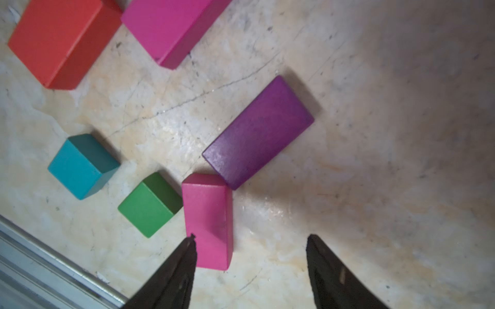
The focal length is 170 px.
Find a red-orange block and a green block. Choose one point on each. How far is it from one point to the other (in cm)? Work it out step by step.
Red-orange block: at (61, 40), depth ≈ 9.4 cm
Green block: at (150, 204), depth ≈ 11.3 cm
Gap across the image ≈ 9.6 cm
Depth gap = 11.3 − 9.4 = 1.9 cm
Total distance = √(gap across the image² + depth gap²) = √(9.6² + 1.9²) = 9.8 cm
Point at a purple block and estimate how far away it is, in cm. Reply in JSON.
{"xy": [258, 132], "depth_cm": 9.4}
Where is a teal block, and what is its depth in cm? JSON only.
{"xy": [82, 166], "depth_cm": 11.2}
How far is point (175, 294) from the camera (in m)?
0.074
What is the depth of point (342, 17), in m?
0.089
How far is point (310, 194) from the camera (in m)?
0.114
